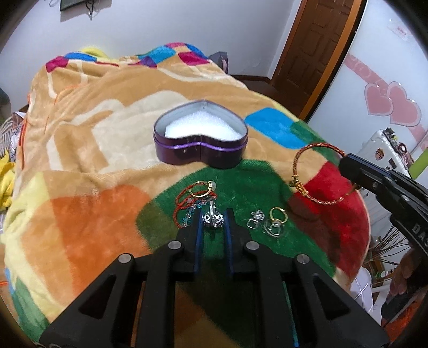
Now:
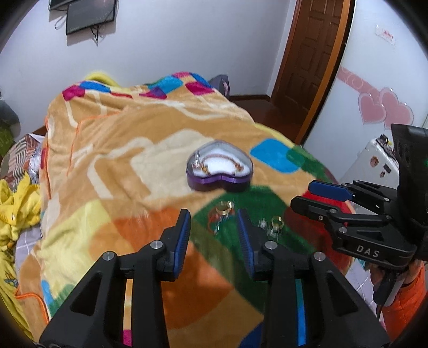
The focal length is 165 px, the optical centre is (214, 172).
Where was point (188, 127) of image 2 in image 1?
[170, 88]
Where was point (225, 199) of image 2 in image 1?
[205, 176]
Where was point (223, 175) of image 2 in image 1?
[204, 142]
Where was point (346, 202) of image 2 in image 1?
[359, 193]
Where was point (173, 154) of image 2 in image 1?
[145, 117]
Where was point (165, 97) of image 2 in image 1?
[155, 66]
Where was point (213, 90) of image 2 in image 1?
[208, 61]
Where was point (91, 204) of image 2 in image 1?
[35, 178]
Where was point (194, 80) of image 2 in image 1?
[189, 50]
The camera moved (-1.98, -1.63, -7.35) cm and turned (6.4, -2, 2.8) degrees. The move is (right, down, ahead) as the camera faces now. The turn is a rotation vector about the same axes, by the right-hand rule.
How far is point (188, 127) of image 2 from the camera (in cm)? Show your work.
In image 1: (170, 88)
Lens distortion: too large to triangulate
Estimated depth ≈ 34.3 cm
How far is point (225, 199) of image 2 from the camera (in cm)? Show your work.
In image 1: (205, 176)
Lens distortion: small
Corrected for the turn = (205, 176) rotated by (-6.4, 2, -2.8) degrees = (211, 195)
Parallax in x = 211 − 225 = -14 px
Pixels from centre = 211 − 214 = -3 px
Depth = (focal length × move right − pixels from centre × move ahead) / parallax = (165 × (-1.98) − (-3) × (-7.35)) / (-14) = (-326.7 − 22.05) / (-14) = -348.75 / (-14) = 24.9 cm
